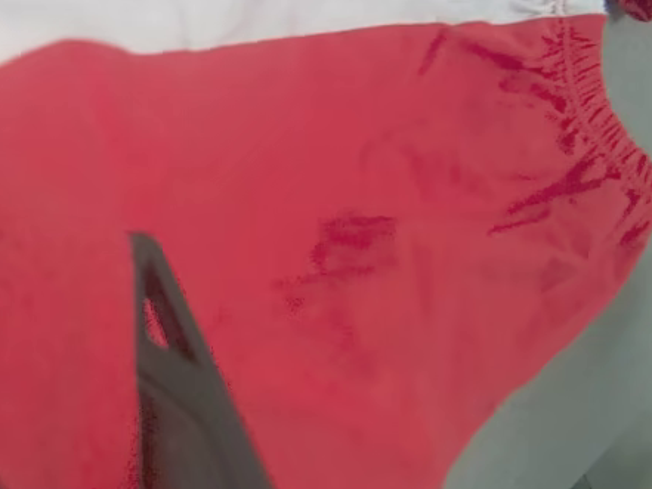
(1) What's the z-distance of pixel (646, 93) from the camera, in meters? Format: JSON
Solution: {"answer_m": 0.457}
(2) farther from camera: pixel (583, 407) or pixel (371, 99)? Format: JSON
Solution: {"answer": "pixel (583, 407)"}
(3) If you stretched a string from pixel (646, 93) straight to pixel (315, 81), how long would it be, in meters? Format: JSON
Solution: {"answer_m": 0.310}
